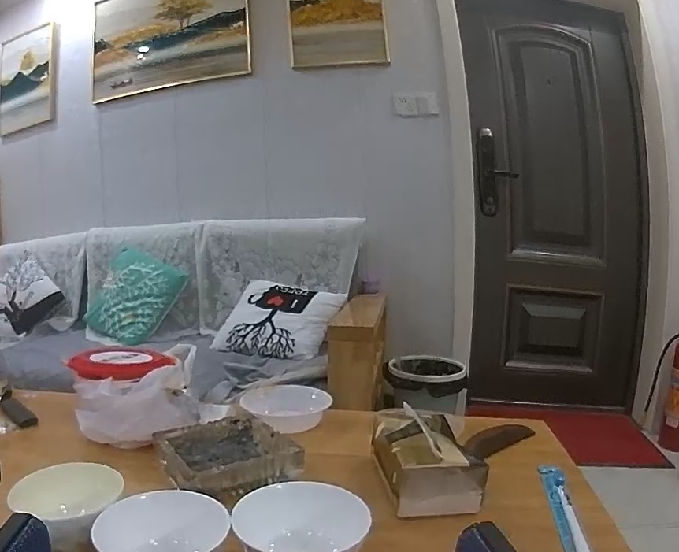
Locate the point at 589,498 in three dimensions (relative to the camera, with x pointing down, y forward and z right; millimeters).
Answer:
(246, 495, 321)

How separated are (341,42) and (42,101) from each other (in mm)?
1500

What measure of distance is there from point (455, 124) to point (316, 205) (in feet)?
2.171

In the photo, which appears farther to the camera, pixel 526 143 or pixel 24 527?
pixel 526 143

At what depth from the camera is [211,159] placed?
78.33 inches

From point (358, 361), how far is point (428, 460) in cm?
76.2

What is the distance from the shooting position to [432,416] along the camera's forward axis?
575 millimetres

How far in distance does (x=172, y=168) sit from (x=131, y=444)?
1.639m

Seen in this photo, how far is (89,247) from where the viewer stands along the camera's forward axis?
1965 millimetres

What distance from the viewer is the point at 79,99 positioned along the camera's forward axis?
6.701 ft

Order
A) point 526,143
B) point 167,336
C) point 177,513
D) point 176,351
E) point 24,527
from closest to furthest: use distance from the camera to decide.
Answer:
point 24,527
point 177,513
point 176,351
point 167,336
point 526,143

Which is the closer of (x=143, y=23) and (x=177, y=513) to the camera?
(x=177, y=513)

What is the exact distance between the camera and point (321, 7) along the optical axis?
1.857m

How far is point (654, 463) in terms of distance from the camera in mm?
1511

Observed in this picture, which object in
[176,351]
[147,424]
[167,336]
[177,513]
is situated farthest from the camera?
[167,336]

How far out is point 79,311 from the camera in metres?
1.947

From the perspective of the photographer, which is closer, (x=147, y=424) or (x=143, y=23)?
(x=147, y=424)

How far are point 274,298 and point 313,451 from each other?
113.3cm

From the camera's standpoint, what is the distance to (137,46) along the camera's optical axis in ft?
6.461

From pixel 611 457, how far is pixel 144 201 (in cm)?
221.0

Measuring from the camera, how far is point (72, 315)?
1942 millimetres

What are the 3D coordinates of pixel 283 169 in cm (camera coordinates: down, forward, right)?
(-44.0, 195.9, -21.3)

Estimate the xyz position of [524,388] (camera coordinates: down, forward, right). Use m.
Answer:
(0.476, 2.106, 0.872)
